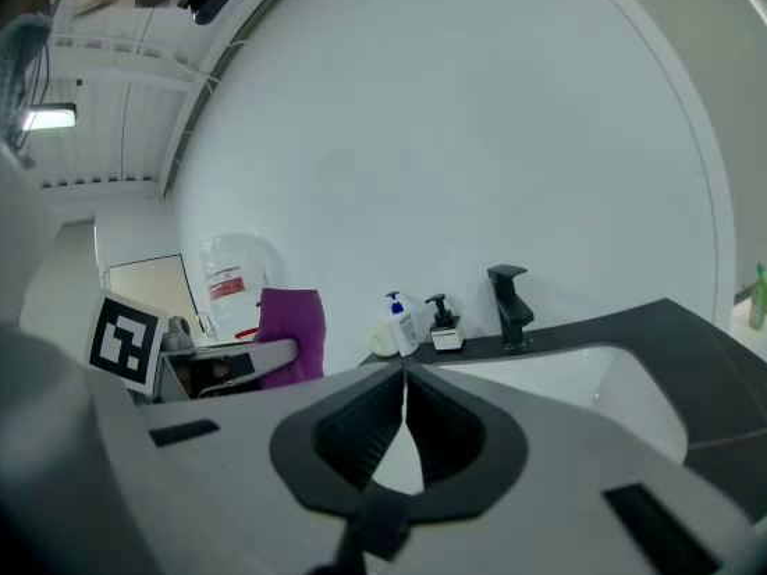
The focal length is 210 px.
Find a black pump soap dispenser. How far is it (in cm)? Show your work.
Location: (447, 336)
Opposite edges: (438, 294), (450, 350)
Apparent span = sqrt((450 - 438)**2 + (350 - 294)**2) = 57 px
Physical span ~ 14.9 cm
Depth = focal length * physical span / apparent span = 210 * 14.9 / 57 = 54.9 cm
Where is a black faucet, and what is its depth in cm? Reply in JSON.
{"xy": [515, 313], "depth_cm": 33.8}
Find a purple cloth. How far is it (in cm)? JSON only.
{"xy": [290, 313], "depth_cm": 19.5}
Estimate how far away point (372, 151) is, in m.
0.568
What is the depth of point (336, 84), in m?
0.579
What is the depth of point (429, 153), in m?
0.503
